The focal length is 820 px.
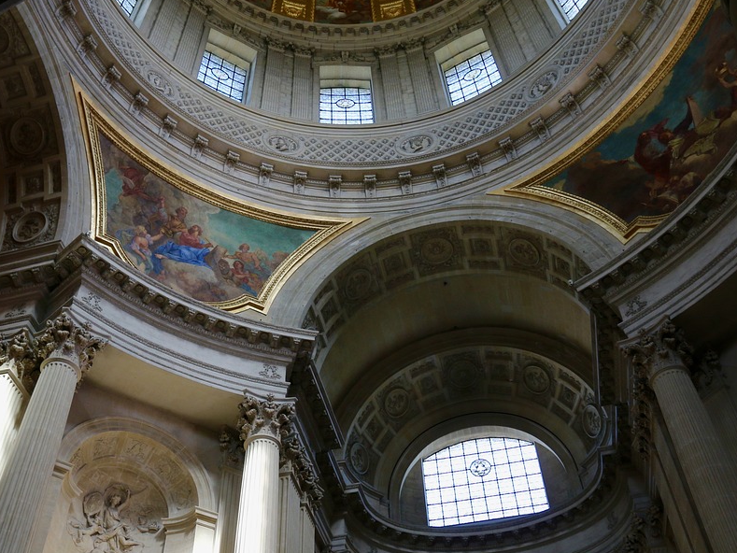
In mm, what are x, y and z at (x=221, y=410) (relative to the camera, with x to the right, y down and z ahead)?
(-2493, 2278, 13668)

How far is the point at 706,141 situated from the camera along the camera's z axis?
1443cm

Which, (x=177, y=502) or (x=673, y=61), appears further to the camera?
(x=673, y=61)

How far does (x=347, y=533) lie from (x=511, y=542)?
156 inches

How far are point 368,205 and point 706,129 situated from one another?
22.6ft

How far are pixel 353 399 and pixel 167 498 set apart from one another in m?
7.07

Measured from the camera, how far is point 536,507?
1940cm

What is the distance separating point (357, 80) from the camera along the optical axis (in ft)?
74.4

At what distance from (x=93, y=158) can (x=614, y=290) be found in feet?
31.1

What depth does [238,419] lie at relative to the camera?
13.5 m

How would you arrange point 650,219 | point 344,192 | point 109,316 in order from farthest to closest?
point 344,192, point 650,219, point 109,316

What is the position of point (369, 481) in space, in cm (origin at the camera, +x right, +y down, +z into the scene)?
(1, 495, 1966)

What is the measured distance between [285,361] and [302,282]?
2.50 m

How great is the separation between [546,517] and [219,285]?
8.88m

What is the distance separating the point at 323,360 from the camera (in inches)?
690

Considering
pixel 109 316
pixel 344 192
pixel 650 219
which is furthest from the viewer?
pixel 344 192

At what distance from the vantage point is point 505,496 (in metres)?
19.8

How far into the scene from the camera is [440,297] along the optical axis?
62.9ft

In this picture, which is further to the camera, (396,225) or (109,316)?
(396,225)

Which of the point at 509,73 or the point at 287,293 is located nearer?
the point at 287,293

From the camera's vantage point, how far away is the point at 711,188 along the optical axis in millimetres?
12851

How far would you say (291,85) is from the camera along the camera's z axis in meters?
21.6

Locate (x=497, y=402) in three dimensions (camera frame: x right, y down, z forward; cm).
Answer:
(328, 323, 2118)
